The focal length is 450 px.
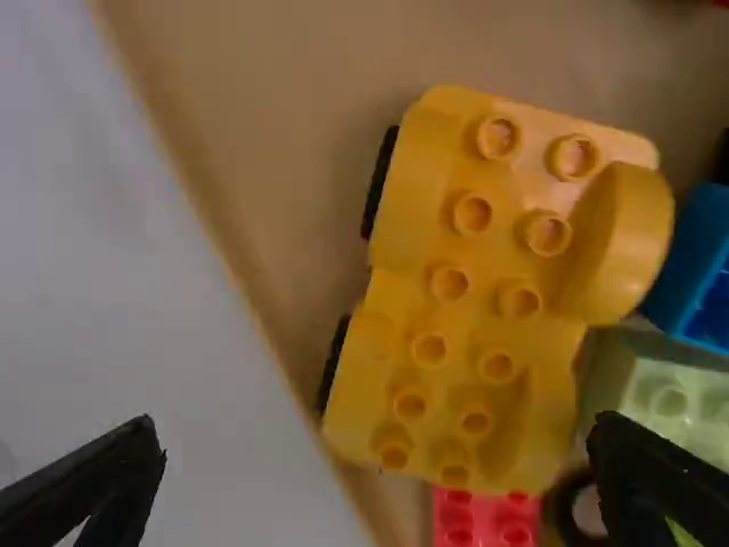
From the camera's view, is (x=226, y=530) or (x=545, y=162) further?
(x=226, y=530)

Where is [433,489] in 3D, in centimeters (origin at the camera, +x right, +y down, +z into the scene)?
(1.9, 6.9, 14.5)

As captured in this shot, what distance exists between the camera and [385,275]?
11.0 centimetres

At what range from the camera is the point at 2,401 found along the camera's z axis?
0.168m

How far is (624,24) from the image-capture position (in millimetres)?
106

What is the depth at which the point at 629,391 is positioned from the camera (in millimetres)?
113

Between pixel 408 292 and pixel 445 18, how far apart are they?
6.9 cm

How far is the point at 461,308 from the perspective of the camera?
107 millimetres

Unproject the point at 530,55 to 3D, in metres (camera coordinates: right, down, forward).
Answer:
(0.039, -0.056, 0.110)

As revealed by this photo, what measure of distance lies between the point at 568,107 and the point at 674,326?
2.32 inches

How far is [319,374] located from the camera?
0.146m

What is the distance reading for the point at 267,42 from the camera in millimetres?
117

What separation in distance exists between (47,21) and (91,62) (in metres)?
0.015

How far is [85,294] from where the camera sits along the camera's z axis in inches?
5.98

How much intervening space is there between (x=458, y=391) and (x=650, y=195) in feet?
0.204

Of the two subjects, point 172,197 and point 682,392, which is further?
point 172,197
